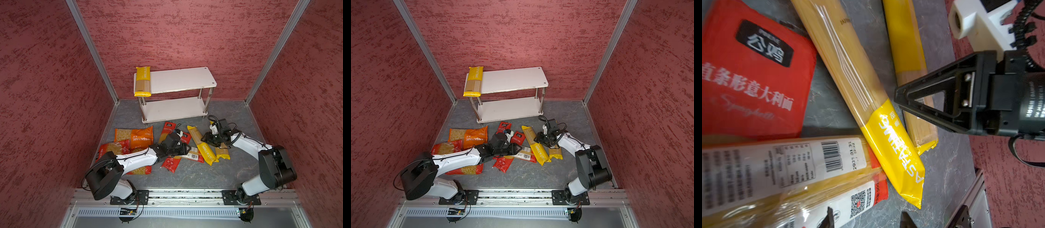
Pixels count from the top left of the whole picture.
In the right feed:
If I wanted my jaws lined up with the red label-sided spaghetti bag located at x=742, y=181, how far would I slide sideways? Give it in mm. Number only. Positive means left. +76
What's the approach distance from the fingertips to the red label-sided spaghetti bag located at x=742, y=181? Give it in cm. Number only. 1.3
